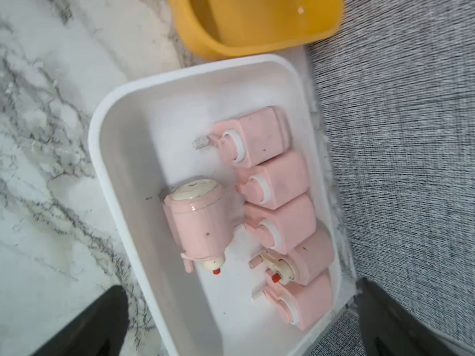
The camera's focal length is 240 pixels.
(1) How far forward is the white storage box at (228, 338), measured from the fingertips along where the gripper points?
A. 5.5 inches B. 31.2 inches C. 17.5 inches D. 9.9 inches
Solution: A.
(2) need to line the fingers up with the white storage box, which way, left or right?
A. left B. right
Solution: A.
